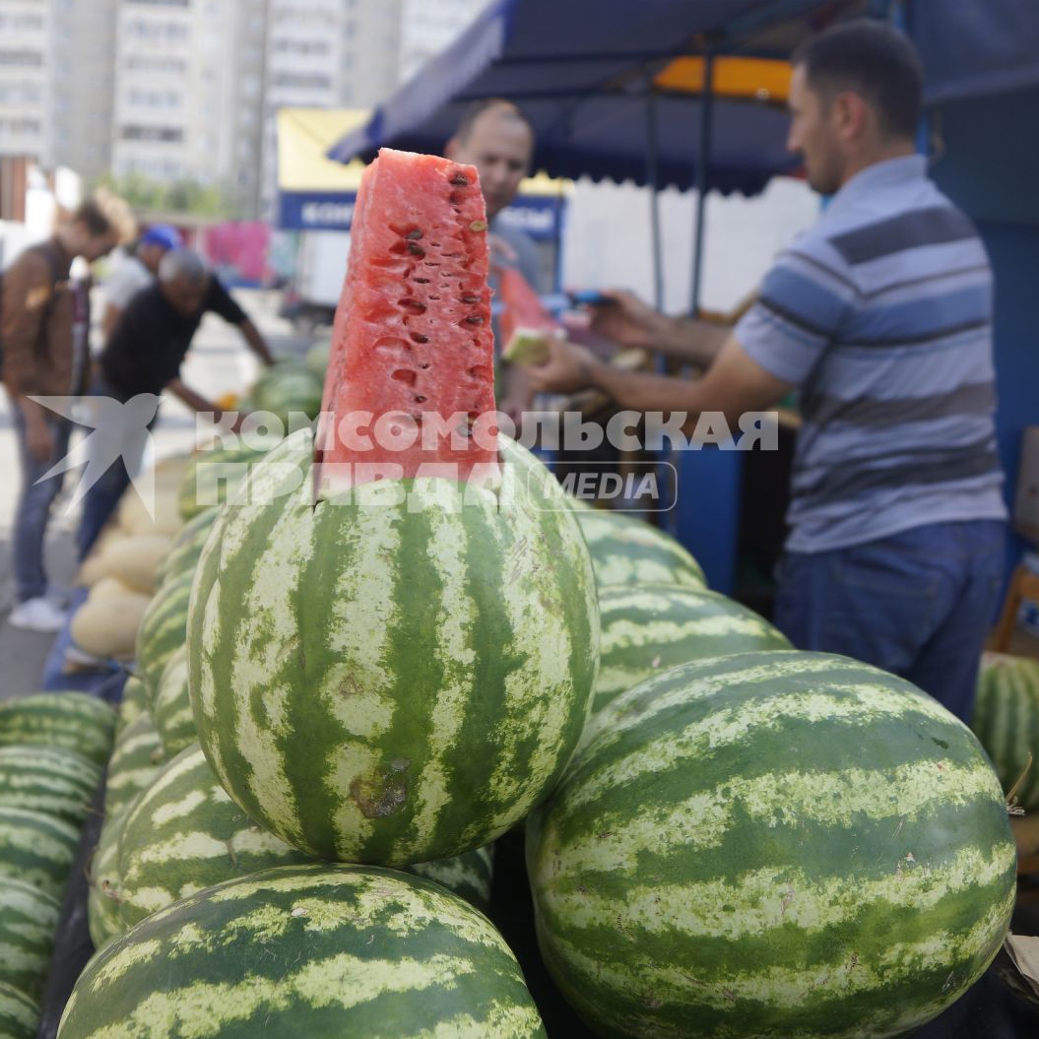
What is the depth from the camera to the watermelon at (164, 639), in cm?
235.2
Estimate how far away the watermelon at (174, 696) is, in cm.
185.1
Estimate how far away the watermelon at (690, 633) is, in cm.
167.2
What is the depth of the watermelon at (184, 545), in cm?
292.2
